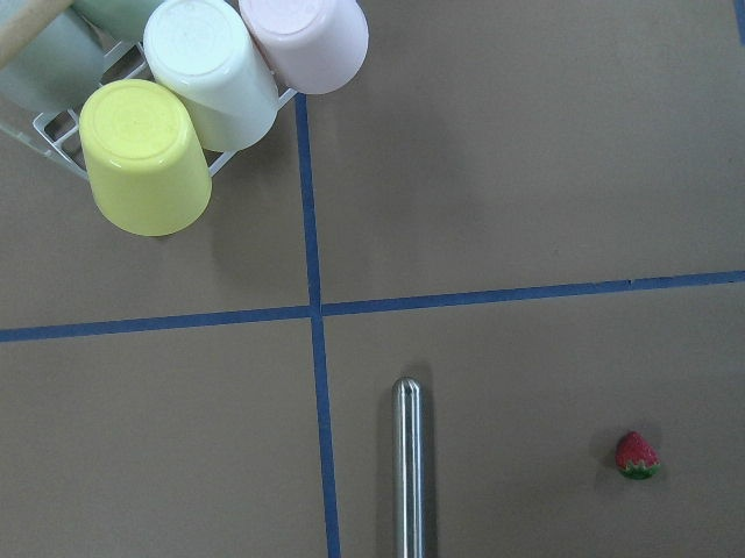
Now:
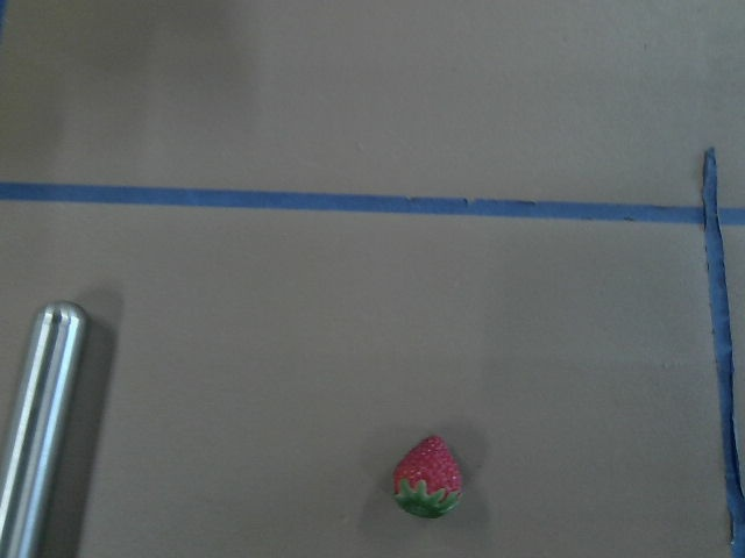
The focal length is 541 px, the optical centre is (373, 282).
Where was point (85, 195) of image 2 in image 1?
[394, 306]
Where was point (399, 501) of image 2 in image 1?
[625, 472]
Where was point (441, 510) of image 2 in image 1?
[652, 475]
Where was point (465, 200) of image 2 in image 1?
[629, 281]
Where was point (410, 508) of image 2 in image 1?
[633, 476]
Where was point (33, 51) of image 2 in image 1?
[339, 212]
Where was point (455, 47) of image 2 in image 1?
[610, 177]
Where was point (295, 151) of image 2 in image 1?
[519, 261]
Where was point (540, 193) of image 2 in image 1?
[675, 270]
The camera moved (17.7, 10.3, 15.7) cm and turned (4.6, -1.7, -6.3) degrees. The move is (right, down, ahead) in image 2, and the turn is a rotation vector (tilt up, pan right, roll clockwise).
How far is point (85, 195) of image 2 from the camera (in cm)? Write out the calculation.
Match in image 1: (394, 306)
Lens distortion: small
Corrected for the turn = (394, 306) rotated by (-4.6, 1.7, 6.3) degrees = (405, 353)
Parallax in x = 405 - 85 = 320 px
Pixels from centre = 405 - 373 = 32 px
Depth = (focal length · move right - pixels from centre · move ahead) / parallax = (541 · 17.7 - 32 · 15.7) / 320 = (9575.7 - 502.4) / 320 = 9073.3 / 320 = 28.4 cm
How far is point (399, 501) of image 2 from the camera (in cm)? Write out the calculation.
Match in image 1: (625, 472)
Lens distortion: small
Corrected for the turn = (625, 472) rotated by (-4.6, 1.7, 6.3) degrees = (628, 555)
Parallax in x = 628 - 399 = 229 px
Pixels from centre = 628 - 373 = 255 px
Depth = (focal length · move right - pixels from centre · move ahead) / parallax = (541 · 17.7 - 255 · 15.7) / 229 = (9575.7 - 4003.5) / 229 = 5572.2 / 229 = 24.3 cm
